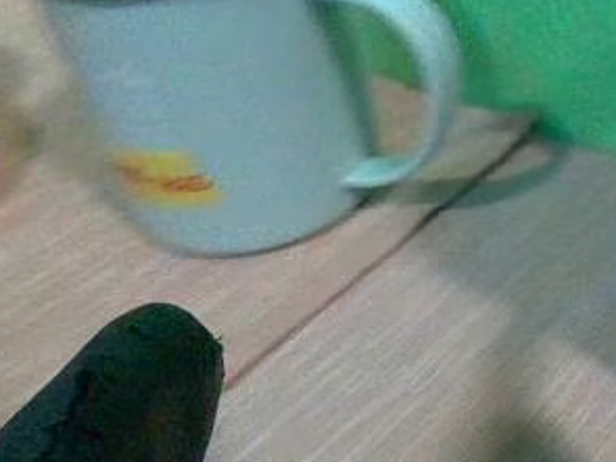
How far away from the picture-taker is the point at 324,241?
25.0cm

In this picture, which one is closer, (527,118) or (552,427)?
(552,427)

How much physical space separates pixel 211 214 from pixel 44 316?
0.180 ft

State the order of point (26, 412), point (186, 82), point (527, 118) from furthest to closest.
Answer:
point (527, 118) → point (186, 82) → point (26, 412)

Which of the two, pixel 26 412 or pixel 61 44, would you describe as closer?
pixel 26 412

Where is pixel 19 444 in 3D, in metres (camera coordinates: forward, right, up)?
(0.071, -0.023, -0.017)

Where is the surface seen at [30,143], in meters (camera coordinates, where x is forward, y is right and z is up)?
(0.333, -0.100, 0.032)

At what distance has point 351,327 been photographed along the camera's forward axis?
0.721 ft

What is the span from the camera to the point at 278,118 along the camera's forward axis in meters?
0.232

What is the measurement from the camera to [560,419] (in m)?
0.181

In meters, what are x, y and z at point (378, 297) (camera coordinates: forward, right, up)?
(0.226, 0.019, -0.018)

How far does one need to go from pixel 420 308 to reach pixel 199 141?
0.073m

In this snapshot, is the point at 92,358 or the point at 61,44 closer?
the point at 92,358

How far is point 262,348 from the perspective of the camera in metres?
0.221

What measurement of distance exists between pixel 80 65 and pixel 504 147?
12.5cm

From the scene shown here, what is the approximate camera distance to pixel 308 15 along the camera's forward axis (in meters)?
0.223

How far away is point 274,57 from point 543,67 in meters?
0.090

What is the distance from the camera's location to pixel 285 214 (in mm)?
248

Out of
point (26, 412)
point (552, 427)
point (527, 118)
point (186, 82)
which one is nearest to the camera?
point (26, 412)

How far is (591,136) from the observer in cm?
25.7

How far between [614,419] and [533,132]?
0.120m

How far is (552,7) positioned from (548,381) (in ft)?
0.385

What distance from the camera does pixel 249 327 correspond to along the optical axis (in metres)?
0.229
